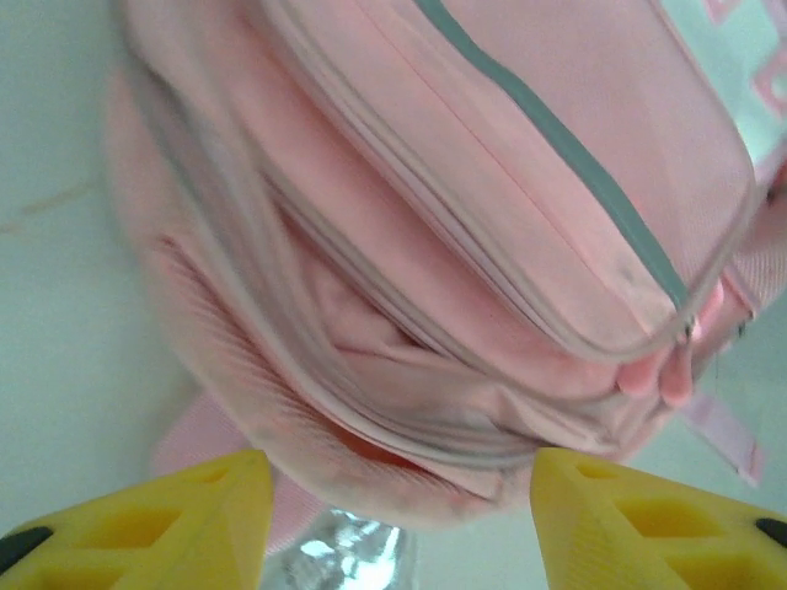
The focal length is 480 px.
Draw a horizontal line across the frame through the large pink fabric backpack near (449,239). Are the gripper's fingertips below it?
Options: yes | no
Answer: yes
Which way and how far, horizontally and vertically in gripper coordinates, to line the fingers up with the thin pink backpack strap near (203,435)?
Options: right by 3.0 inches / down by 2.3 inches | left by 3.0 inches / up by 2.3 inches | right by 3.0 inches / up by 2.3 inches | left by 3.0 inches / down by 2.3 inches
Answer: left by 3.0 inches / down by 2.3 inches
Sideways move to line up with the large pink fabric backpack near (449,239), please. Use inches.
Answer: right by 0.6 inches
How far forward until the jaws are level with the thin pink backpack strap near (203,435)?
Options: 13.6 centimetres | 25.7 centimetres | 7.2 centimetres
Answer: 7.2 centimetres
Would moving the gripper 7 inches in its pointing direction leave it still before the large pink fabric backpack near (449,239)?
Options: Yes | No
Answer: No
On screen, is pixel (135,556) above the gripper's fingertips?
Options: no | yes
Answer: no
